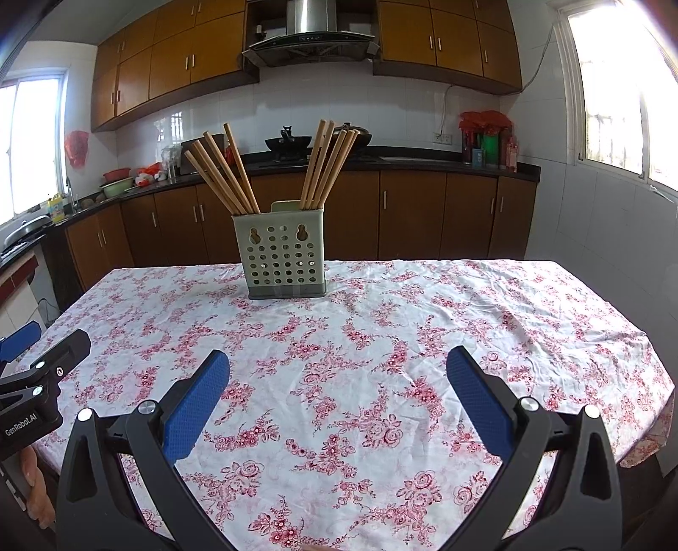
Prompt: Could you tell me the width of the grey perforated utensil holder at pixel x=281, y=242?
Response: 12.7 centimeters

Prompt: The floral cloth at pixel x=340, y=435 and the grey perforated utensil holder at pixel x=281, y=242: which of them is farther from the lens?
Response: the grey perforated utensil holder

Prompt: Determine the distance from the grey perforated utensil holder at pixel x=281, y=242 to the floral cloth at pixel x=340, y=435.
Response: 26.5 centimeters

